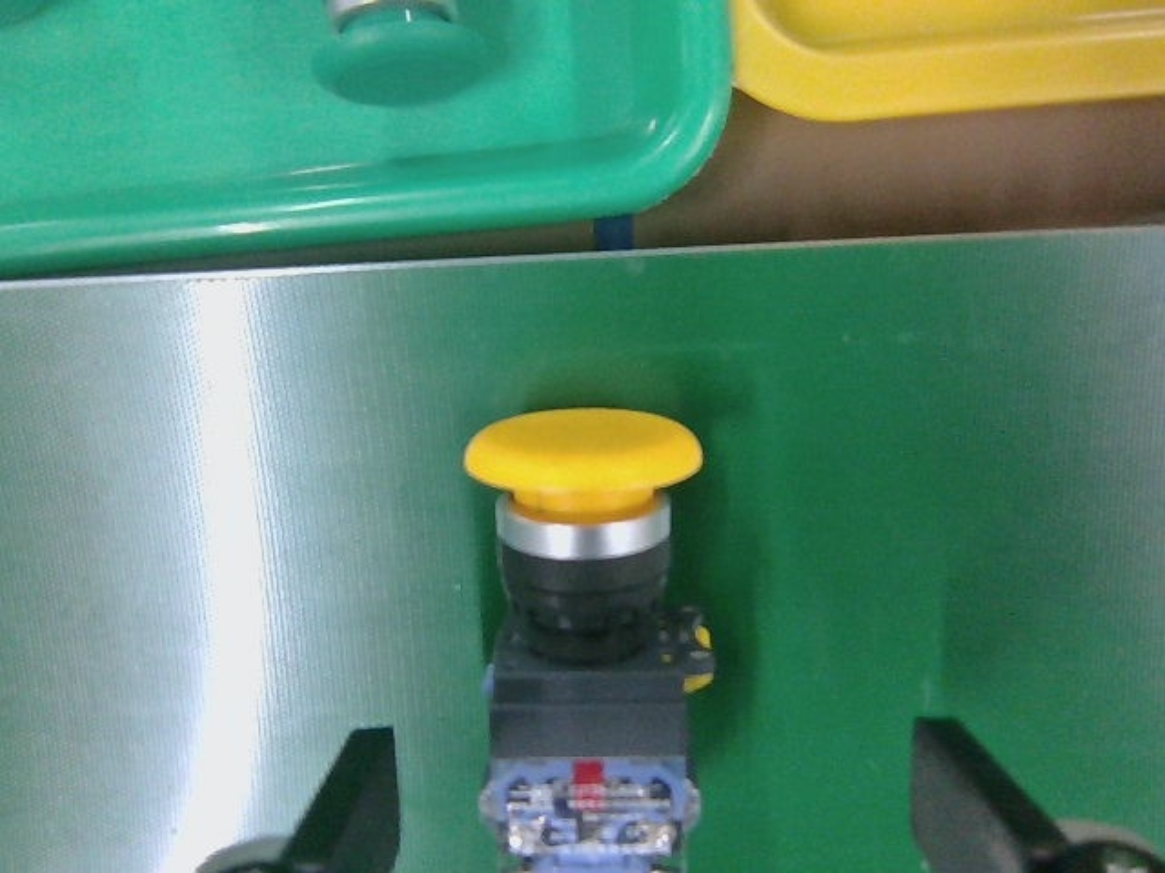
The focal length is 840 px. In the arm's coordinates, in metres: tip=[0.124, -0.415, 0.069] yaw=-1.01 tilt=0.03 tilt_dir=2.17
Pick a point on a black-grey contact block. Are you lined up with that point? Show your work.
Black-grey contact block: at (587, 712)
Going straight down, the gripper lands at: (650, 746)
Offset right in the picture ≈ -0.011 m
Offset up in the picture ≈ 0.014 m
Picture right, in the arm's axes = (cos(yaw), sin(yaw)) = (cos(-1.01), sin(-1.01)) = (0.532, -0.847)
Picture up, in the arm's axes = (-sin(yaw), cos(yaw)) = (0.847, 0.532)
Move = offset right × picture right + offset up × picture up = -0.011 × (0.532, -0.847) + 0.014 × (0.847, 0.532) = (0.006, 0.017) m
Goal = tip + move = (0.124, -0.415) + (0.006, 0.017) = (0.130, -0.398) m
Distance to move = √(0.006² + 0.017²) = 0.018 m
Lined up (within 0.02 m)? 0.018 < 0.02, so yes
